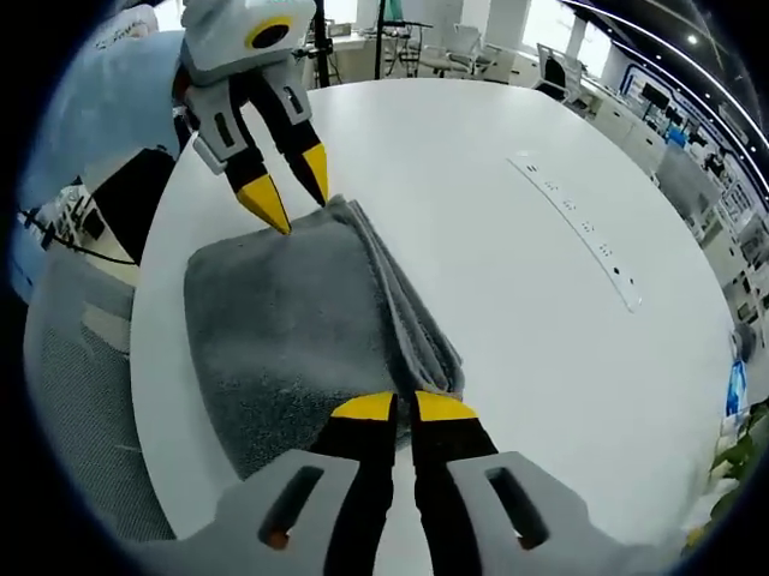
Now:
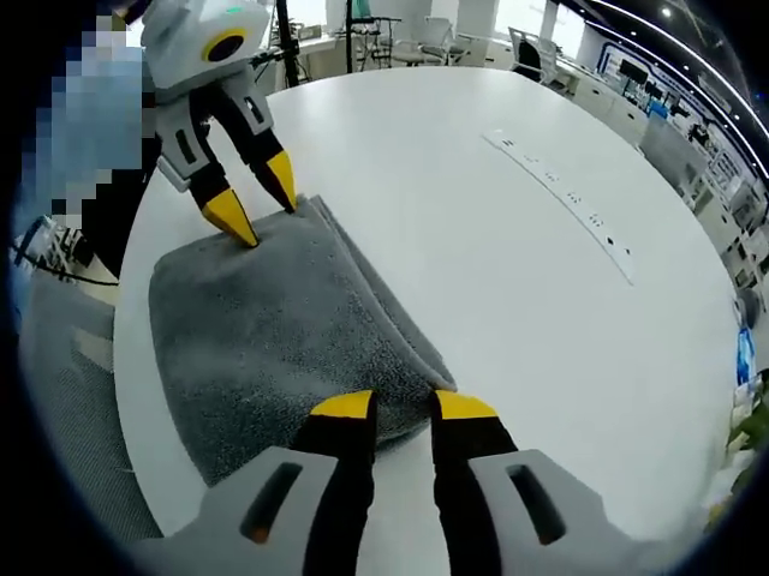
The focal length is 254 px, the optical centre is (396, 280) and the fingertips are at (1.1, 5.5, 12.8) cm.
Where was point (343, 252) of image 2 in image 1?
[376, 255]
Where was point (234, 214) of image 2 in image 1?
[270, 200]
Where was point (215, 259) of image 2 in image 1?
[253, 256]
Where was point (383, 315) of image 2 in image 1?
[410, 318]
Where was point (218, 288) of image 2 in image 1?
[257, 281]
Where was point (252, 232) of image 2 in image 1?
[287, 220]
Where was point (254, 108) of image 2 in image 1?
[293, 98]
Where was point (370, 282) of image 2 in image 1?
[401, 287]
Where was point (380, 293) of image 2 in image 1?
[408, 297]
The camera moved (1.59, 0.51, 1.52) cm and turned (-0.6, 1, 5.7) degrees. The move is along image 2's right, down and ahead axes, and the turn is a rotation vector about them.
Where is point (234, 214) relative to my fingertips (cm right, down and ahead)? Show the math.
In image 1: (270, 200)
Lens distortion: too large to triangulate
Estimated depth ~ 14.0 cm
Right of the camera ~ -10.8 cm
Down from the camera ~ -4.4 cm
Offset = (right, down, depth) - fingertips = (-10.8, -4.4, 14.0) - (1.1, 5.5, 12.8) = (-11.9, -9.9, 1.2) cm
Is that point where the fingertips would close? no
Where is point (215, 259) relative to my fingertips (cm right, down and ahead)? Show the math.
In image 1: (253, 256)
Lens distortion: too large to triangulate
Estimated depth ~ 15.3 cm
Right of the camera ~ -13.4 cm
Down from the camera ~ -1.6 cm
Offset = (right, down, depth) - fingertips = (-13.4, -1.6, 15.3) - (1.1, 5.5, 12.8) = (-14.5, -7.1, 2.5) cm
Is that point where the fingertips would close? no
